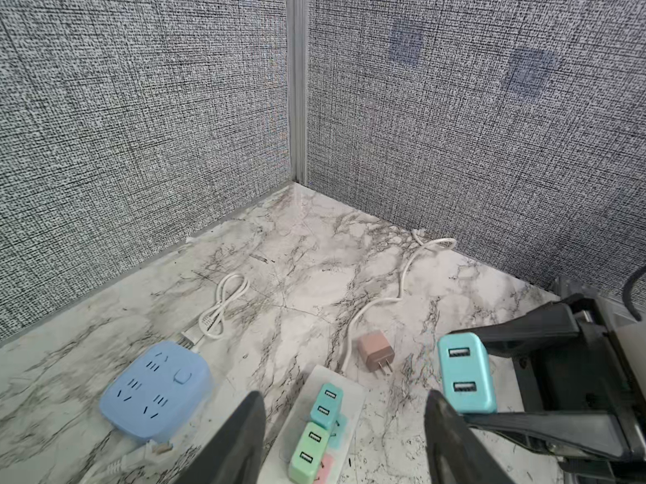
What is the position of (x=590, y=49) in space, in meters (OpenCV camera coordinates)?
(0.419, -0.284, 0.412)

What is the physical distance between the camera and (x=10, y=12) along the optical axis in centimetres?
33.9

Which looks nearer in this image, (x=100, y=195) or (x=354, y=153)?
(x=100, y=195)

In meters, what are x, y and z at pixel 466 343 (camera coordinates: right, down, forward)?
(0.089, 0.059, 0.165)

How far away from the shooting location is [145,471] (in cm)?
30.5

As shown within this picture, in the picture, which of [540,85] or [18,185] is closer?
[18,185]

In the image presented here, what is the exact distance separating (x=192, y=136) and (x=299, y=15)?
0.363 metres

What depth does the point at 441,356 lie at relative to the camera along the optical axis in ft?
0.555

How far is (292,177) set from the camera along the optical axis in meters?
0.869

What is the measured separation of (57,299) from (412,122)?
72.5cm

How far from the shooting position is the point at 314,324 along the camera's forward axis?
45.2cm

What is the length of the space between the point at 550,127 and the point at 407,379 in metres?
0.488

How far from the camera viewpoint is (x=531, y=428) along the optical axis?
142 mm

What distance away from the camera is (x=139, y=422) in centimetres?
31.5

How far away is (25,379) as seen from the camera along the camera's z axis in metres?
0.371

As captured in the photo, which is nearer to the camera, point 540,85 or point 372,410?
point 372,410

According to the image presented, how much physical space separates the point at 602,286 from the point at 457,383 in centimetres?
62.7

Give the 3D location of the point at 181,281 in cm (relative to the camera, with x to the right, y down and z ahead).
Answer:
(-24.7, 6.6, 50.2)

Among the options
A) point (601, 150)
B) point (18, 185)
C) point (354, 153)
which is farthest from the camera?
point (354, 153)

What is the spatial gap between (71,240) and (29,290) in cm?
8.4

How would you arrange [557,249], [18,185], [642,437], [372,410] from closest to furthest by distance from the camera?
[642,437], [372,410], [18,185], [557,249]

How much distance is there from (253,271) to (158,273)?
6.47 inches

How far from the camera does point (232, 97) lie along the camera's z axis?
23.96 inches
